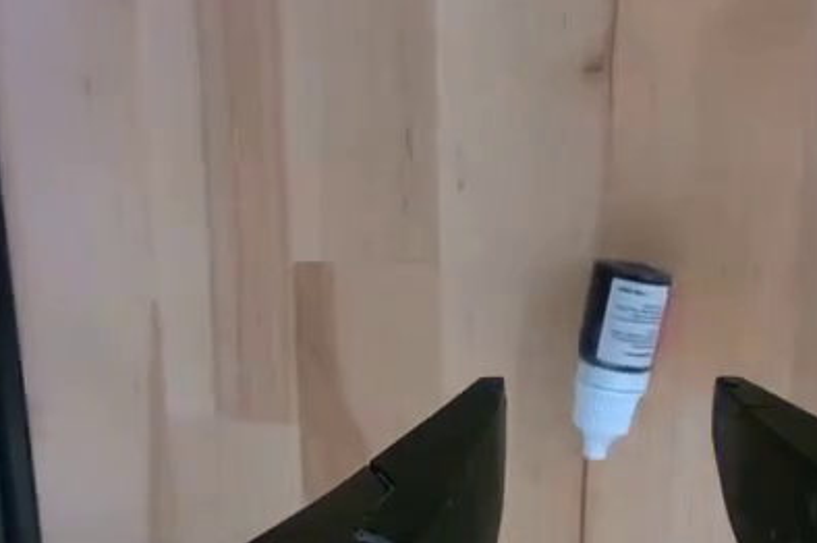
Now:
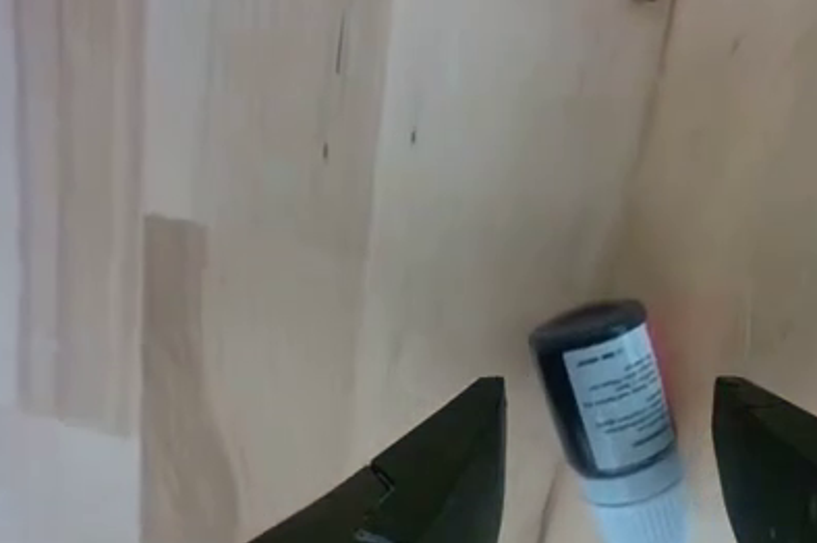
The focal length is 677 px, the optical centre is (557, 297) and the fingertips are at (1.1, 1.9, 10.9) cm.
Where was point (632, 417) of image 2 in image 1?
[633, 336]
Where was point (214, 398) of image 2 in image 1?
[347, 386]
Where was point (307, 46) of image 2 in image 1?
[387, 137]
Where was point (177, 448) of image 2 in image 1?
[323, 427]
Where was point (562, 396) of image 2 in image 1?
[598, 305]
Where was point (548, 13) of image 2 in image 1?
[534, 89]
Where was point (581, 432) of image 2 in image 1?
[598, 331]
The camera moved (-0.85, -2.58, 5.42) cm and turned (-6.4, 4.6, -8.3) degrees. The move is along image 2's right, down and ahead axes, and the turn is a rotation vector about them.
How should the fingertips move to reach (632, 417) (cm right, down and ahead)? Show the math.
Match in image 1: (633, 336)
Lens distortion: small
Corrected for the turn = (633, 336) rotated by (6.4, -4.6, 8.3) degrees = (578, 267)
Disparity in y = 267 - 417 = -150 px
Pixels from centre = 267 - 297 = -30 px
Depth = (focal length · move down - pixels from centre · move ahead) / disparity = (677 · (-2.58) - (-30) · 5.42) / (-150) = (-1746.66 - (-162.6)) / (-150) = -1584.06 / (-150) = 10.6 cm
Right of the camera = (x - centre x) · depth / focal length = (632 - 557) · 10.6 / 677 = 1.2 cm
Down from the camera = (y - centre y) · depth / focal length = (417 - 297) · 10.6 / 677 = 1.9 cm
Offset = (right, down, depth) - fingertips = (1.2, 1.9, 10.6) - (1.1, 1.9, 10.9) = (0.1, 0.0, -0.3) cm
If I closed now, would that point be between the fingertips? yes
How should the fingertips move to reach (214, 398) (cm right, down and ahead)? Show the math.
Match in image 1: (347, 386)
Lens distortion: small
Corrected for the turn = (347, 386) rotated by (6.4, -4.6, 8.3) degrees = (282, 276)
Disparity in y = 276 - 398 = -122 px
Pixels from centre = 276 - 297 = -21 px
Depth = (focal length · move down - pixels from centre · move ahead) / disparity = (677 · (-2.58) - (-21) · 5.42) / (-122) = (-1746.66 - (-113.82)) / (-122) = -1632.84 / (-122) = 13.4 cm
Right of the camera = (x - centre x) · depth / focal length = (214 - 557) · 13.4 / 677 = -6.8 cm
Down from the camera = (y - centre y) · depth / focal length = (398 - 297) · 13.4 / 677 = 2.0 cm
Offset = (right, down, depth) - fingertips = (-6.8, 2.0, 13.4) - (1.1, 1.9, 10.9) = (-7.9, 0.1, 2.5) cm
If I closed now, would that point be between the fingertips? no
